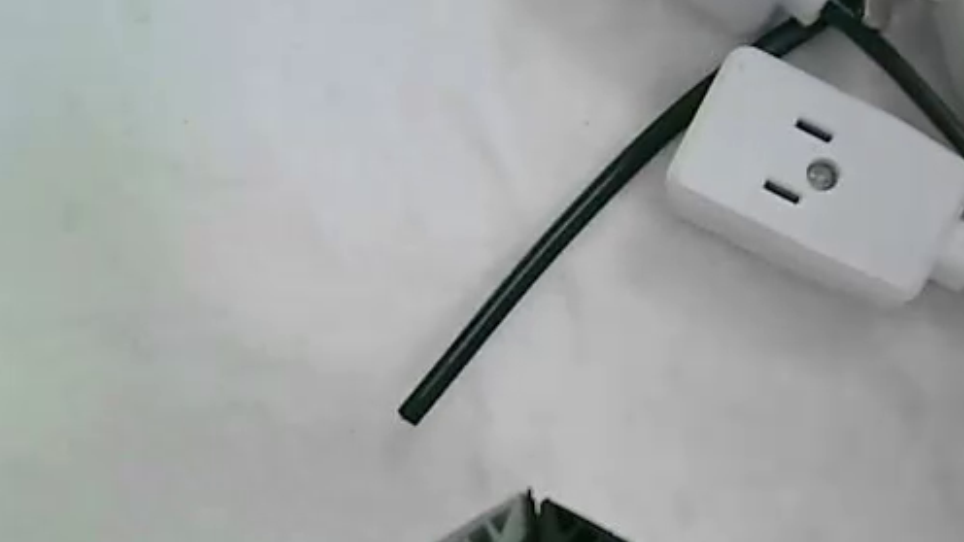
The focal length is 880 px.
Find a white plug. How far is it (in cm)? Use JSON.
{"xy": [811, 179], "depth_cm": 14.6}
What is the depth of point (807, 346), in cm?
15.6
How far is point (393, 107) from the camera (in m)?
0.164
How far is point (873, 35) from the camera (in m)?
0.150
